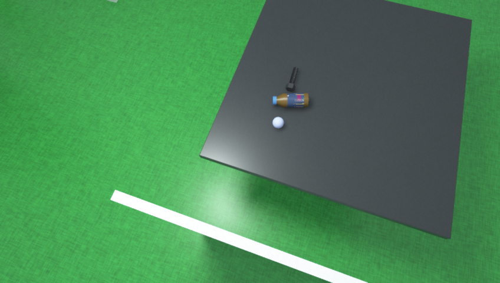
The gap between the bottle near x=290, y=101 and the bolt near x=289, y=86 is 22 mm.
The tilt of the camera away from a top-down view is 21 degrees.
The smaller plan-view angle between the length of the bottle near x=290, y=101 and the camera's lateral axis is 0 degrees.
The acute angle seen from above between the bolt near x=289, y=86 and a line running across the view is 73 degrees.
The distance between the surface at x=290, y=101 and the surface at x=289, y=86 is 69 mm.
